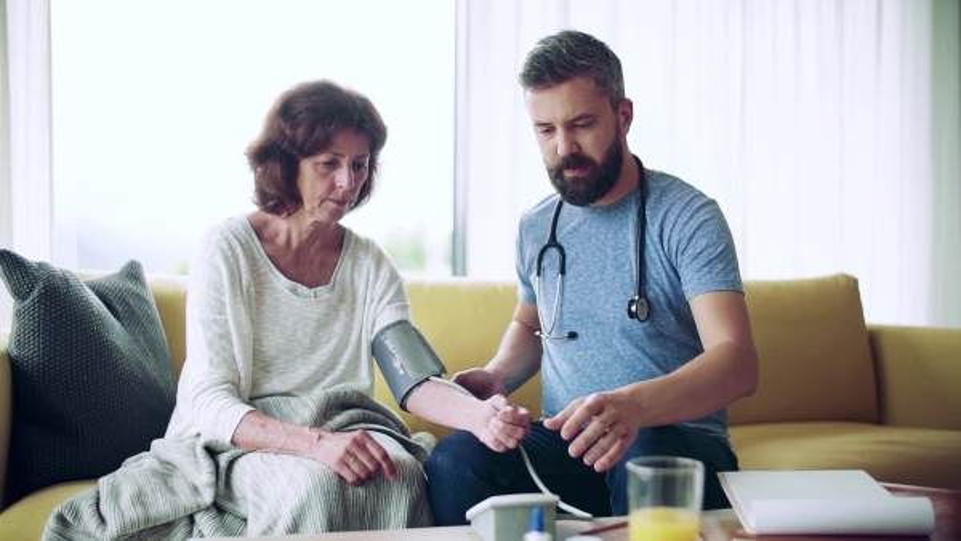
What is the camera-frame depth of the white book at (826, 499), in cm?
127.9
